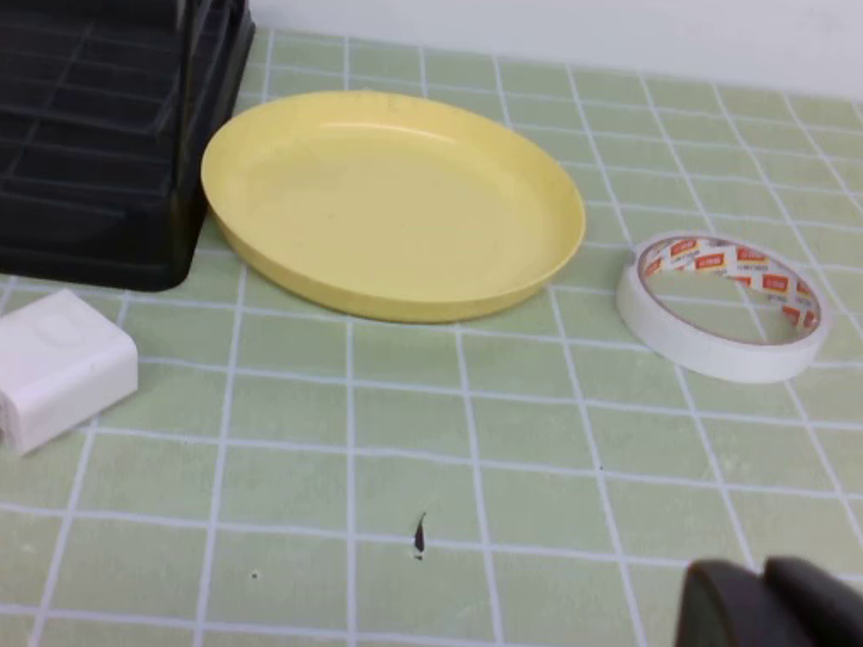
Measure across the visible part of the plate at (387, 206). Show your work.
Actual size ~ 19.3 cm
Opposite edges: (203, 167), (576, 247)
Apparent size = sqrt((576 - 203)**2 + (247 - 167)**2) = 381 px
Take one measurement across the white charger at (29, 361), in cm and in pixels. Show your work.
Actual size ~ 5.1 cm
Opposite edges: (8, 315), (62, 431)
Apparent size = sqrt((62 - 8)**2 + (431 - 315)**2) = 128 px
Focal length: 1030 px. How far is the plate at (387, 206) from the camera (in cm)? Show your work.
Depth = focal length * actual size / apparent size = 1030 * 19.3 / 381 = 52.2 cm
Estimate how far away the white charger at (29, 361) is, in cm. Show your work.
Depth = focal length * actual size / apparent size = 1030 * 5.1 / 128 = 41.0 cm
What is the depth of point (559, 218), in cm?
55.0
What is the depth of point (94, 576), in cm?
35.1
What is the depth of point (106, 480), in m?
0.383
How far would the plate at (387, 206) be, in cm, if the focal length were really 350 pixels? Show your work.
Depth = focal length * actual size / apparent size = 350 * 19.3 / 381 = 17.7 cm
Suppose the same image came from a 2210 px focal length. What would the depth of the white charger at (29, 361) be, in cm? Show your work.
Depth = focal length * actual size / apparent size = 2210 * 5.1 / 128 = 88.1 cm
